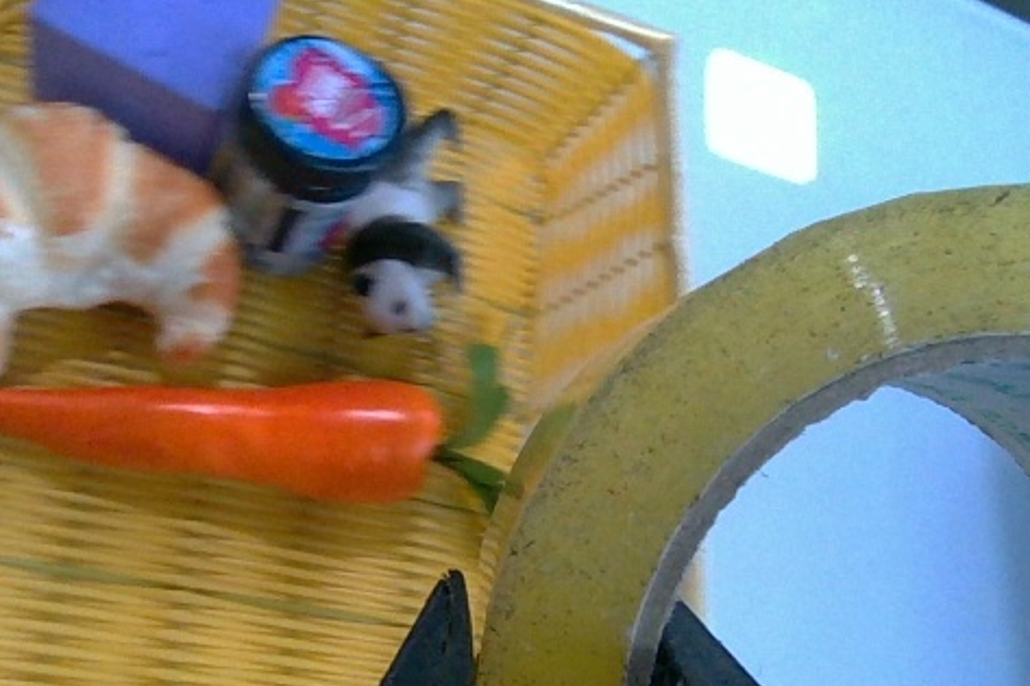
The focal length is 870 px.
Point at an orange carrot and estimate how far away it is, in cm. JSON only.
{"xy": [216, 432], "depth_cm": 26.6}
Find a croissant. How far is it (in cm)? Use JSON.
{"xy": [66, 229], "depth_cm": 25.1}
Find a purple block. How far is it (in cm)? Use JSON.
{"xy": [151, 20], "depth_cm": 25.9}
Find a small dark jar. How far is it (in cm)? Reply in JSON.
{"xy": [303, 142], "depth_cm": 24.5}
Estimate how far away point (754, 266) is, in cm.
8.7
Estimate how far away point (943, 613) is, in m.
0.394
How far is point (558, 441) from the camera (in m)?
0.088
